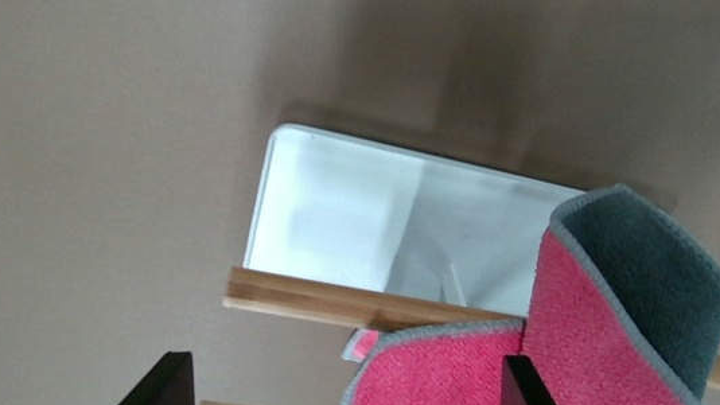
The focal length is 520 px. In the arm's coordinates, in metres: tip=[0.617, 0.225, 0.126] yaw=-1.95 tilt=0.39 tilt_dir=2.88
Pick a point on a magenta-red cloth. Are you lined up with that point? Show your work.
Magenta-red cloth: at (591, 353)
Spot straight below the gripper: (349, 169)
Gap right in the picture ≈ 0.085 m
Gap up in the picture ≈ -0.013 m
Picture right, in the arm's axes = (cos(yaw), sin(yaw)) = (cos(-1.95), sin(-1.95)) = (-0.370, -0.929)
Picture up, in the arm's axes = (-sin(yaw), cos(yaw)) = (0.929, -0.370)
Move = gap right · picture right + gap up · picture up = 0.085 · (-0.370, -0.929) + (-0.013) · (0.929, -0.370) = (-0.044, -0.074) m
Target = tip + move = (0.617, 0.225) + (-0.044, -0.074) = (0.573, 0.151) m
Length of the move = √((-0.044)² + (-0.074)²) = 0.086 m
Lined up (within 0.02 m)? 0.086 ≥ 0.02, so no
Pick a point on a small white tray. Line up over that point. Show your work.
Small white tray: at (338, 215)
Spot straight below the gripper: (349, 169)
Gap right in the picture ≈ -0.008 m
Gap up in the picture ≈ -0.029 m
Picture right, in the arm's axes = (cos(yaw), sin(yaw)) = (cos(-1.95), sin(-1.95)) = (-0.370, -0.929)
Picture up, in the arm's axes = (-sin(yaw), cos(yaw)) = (0.929, -0.370)
Move = gap right · picture right + gap up · picture up = -0.008 · (-0.370, -0.929) + (-0.029) · (0.929, -0.370) = (-0.024, 0.018) m
Target = tip + move = (0.617, 0.225) + (-0.024, 0.018) = (0.593, 0.243) m
Length of the move = √((-0.024)² + 0.018²) = 0.030 m
Lined up already (within 0.02 m)? 0.030 ≥ 0.02, so no
